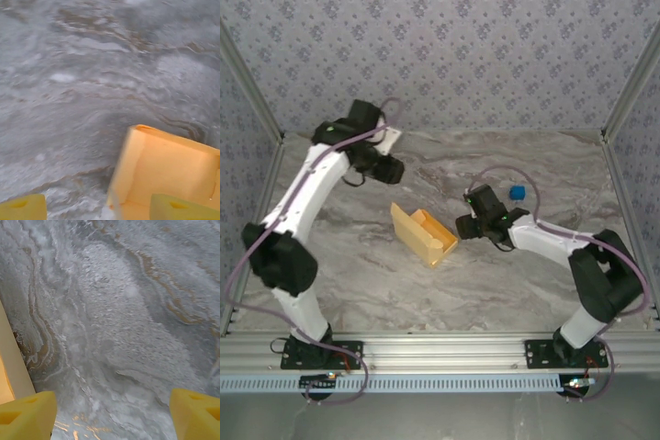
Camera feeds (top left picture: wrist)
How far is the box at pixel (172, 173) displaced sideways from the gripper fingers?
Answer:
It's 106 mm to the right.
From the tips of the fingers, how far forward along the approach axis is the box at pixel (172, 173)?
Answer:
186 mm in the pointing direction.
